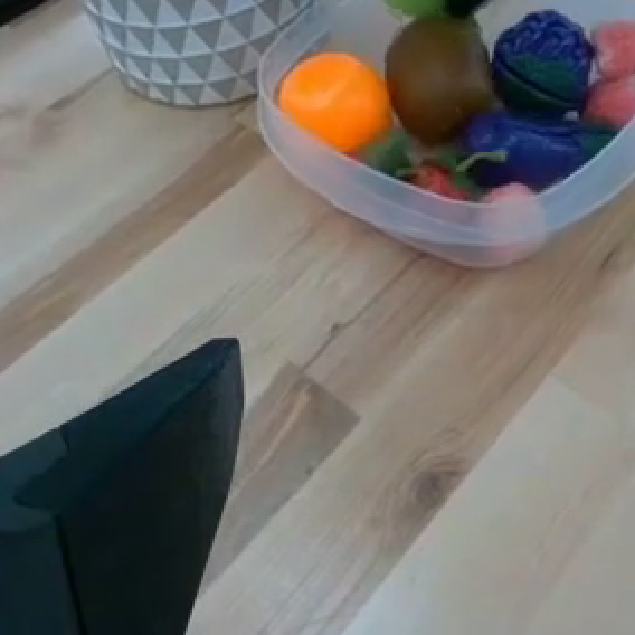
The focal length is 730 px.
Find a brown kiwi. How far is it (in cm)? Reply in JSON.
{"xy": [439, 77], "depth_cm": 31.6}
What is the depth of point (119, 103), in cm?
40.5
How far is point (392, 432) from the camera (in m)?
0.272
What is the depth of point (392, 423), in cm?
27.5
